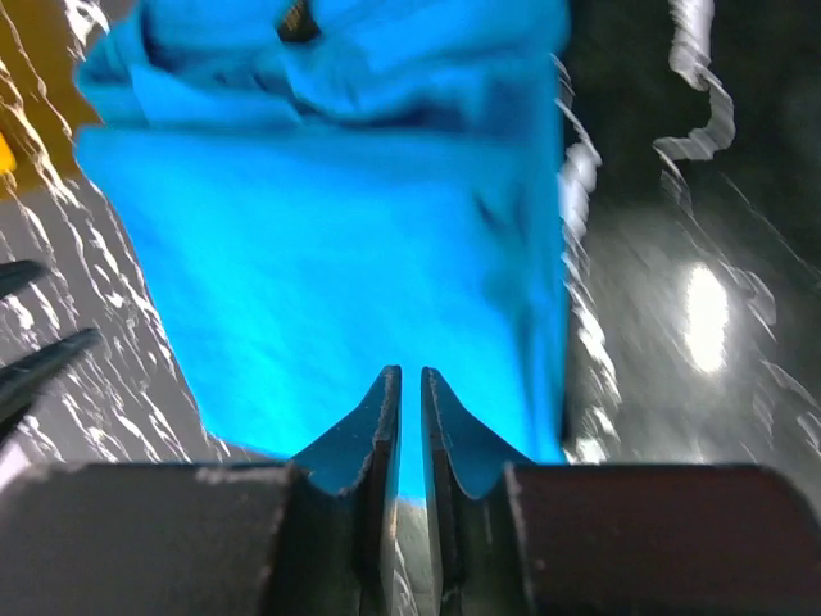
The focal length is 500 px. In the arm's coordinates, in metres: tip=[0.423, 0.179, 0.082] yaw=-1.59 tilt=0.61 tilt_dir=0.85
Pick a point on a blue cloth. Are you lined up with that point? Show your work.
Blue cloth: pixel (335, 202)
Spot straight below the gripper: (462, 321)
Error right in the image: about -0.044 m
Error up in the image: about 0.040 m
Image right, in the arm's axes = (cos(yaw), sin(yaw)) = (cos(-1.59), sin(-1.59)) = (-0.019, -1.000)
Image up, in the arm's axes = (-sin(yaw), cos(yaw)) = (1.000, -0.019)
Move = error right * image right + error up * image up = -0.044 * (-0.019, -1.000) + 0.040 * (1.000, -0.019) = (0.041, 0.043) m
Goal = tip + move = (0.423, 0.179) + (0.041, 0.043) = (0.464, 0.222) m
Distance to move = sqrt(0.041^2 + 0.043^2) = 0.059 m
Lined up (within 0.02 m)? 0.059 >= 0.02, so no
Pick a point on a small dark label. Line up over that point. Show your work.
Small dark label: pixel (298, 28)
Spot straight below the gripper: (462, 321)
Error right in the image: about -0.078 m
Error up in the image: about 0.094 m
Image right, in the arm's axes = (cos(yaw), sin(yaw)) = (cos(-1.59), sin(-1.59)) = (-0.019, -1.000)
Image up, in the arm's axes = (-sin(yaw), cos(yaw)) = (1.000, -0.019)
Move = error right * image right + error up * image up = -0.078 * (-0.019, -1.000) + 0.094 * (1.000, -0.019) = (0.095, 0.076) m
Goal = tip + move = (0.423, 0.179) + (0.095, 0.076) = (0.518, 0.255) m
Distance to move = sqrt(0.095^2 + 0.076^2) = 0.122 m
Lined up to begin with (within 0.02 m)? 0.122 >= 0.02, so no
